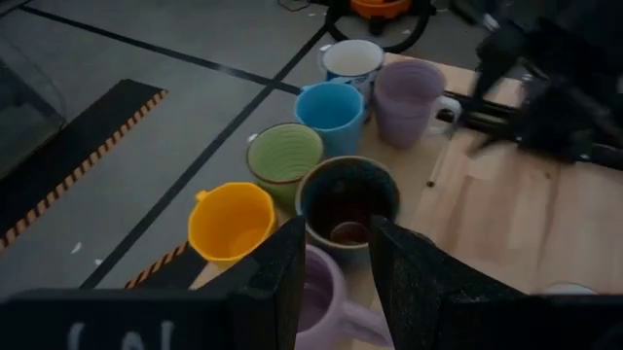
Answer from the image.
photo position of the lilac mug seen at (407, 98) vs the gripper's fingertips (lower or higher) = Higher.
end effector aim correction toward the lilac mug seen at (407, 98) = 11.1 cm right, 1.3 cm up.
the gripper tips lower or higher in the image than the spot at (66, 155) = Lower.
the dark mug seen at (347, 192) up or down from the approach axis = Down.
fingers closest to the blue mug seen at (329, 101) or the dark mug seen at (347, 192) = The dark mug.
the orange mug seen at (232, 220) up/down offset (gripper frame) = 11.1 cm down.
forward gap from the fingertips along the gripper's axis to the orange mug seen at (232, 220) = 22.3 cm.
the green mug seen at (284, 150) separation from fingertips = 27.9 cm.
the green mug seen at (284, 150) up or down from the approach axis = Down.
